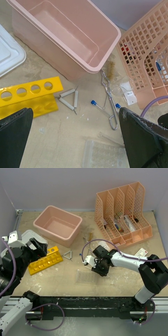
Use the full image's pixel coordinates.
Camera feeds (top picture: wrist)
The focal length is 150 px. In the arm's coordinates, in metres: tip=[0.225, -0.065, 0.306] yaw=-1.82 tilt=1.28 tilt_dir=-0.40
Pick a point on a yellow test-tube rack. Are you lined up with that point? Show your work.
Yellow test-tube rack: at (6, 101)
Going straight down, the gripper lands at: (28, 135)
Gap right in the image ≈ -0.066 m
Gap up in the image ≈ 0.056 m
Image right, in the arm's axes = (cos(yaw), sin(yaw)) = (cos(-1.82), sin(-1.82)) = (-0.247, -0.969)
Image up, in the arm's axes = (-sin(yaw), cos(yaw)) = (0.969, -0.247)
Move = gap right · image right + gap up · image up = -0.066 · (-0.247, -0.969) + 0.056 · (0.969, -0.247) = (0.071, 0.050) m
Goal = tip + move = (0.225, -0.065) + (0.071, 0.050) = (0.296, -0.015) m
Length of the move = √(0.071² + 0.050²) = 0.087 m
Lined up (within 0.02 m)? 0.087 ≥ 0.02, so no
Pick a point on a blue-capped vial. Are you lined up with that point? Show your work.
Blue-capped vial: at (97, 105)
Going straight down, the gripper lands at: (28, 135)
Gap right in the image ≈ 0.214 m
Gap up in the image ≈ 0.108 m
Image right, in the arm's axes = (cos(yaw), sin(yaw)) = (cos(-1.82), sin(-1.82)) = (-0.247, -0.969)
Image up, in the arm's axes = (-sin(yaw), cos(yaw)) = (0.969, -0.247)
Move = gap right · image right + gap up · image up = 0.214 · (-0.247, -0.969) + 0.108 · (0.969, -0.247) = (0.052, -0.234) m
Goal = tip + move = (0.225, -0.065) + (0.052, -0.234) = (0.277, -0.299) m
Length of the move = √(0.052² + (-0.234)²) = 0.240 m
Lined up (within 0.02 m)? 0.240 ≥ 0.02, so no
